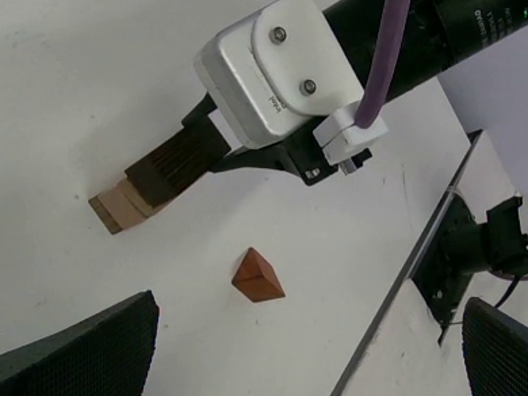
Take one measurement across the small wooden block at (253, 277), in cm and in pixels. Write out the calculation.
True size ~ 4.2 cm
Opposite edges: (241, 264), (275, 299)
Size in the image = sqrt((275 - 241)**2 + (299 - 264)**2) = 49 px
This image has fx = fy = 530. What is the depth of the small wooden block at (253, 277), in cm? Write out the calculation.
Distance = focal length * true size / size in the image = 530 * 4.2 / 49 = 45.4 cm
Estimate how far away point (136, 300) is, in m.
0.136
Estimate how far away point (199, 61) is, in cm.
18.8
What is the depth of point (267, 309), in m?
0.474
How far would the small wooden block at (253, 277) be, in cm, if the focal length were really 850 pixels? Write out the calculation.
Distance = focal length * true size / size in the image = 850 * 4.2 / 49 = 72.9 cm
